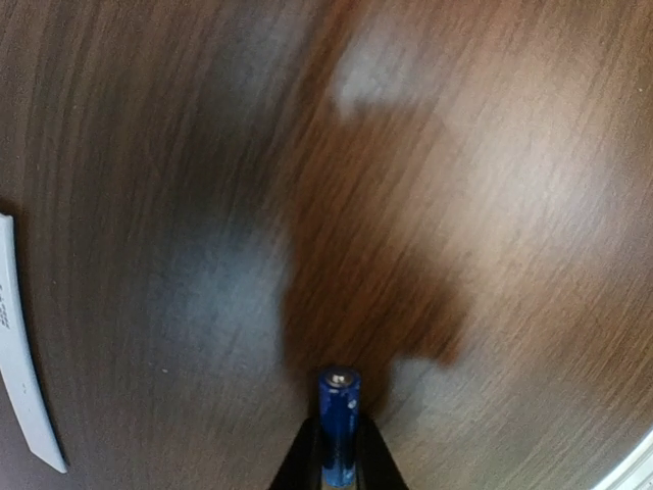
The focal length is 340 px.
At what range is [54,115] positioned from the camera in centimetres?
7.0

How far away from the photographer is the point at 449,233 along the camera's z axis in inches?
2.85

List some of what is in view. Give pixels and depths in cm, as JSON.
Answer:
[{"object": "battery", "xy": [337, 408], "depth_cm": 8.0}]

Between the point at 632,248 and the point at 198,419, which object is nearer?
the point at 632,248

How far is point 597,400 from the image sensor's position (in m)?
0.085

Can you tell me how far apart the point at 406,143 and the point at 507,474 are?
0.118 meters

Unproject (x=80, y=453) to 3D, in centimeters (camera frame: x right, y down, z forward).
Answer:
(-12.9, 10.0, 12.0)

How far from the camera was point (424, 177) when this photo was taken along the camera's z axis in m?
0.069

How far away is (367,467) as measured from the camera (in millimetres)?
67

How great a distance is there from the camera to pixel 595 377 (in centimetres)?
8.2

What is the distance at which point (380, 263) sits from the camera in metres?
0.076

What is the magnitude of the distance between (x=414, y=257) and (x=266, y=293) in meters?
0.035

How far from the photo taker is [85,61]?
0.212ft

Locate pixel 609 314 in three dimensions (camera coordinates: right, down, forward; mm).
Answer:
(78, 17, 75)

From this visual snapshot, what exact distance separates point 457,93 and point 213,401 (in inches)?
4.13

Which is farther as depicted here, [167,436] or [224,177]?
[167,436]
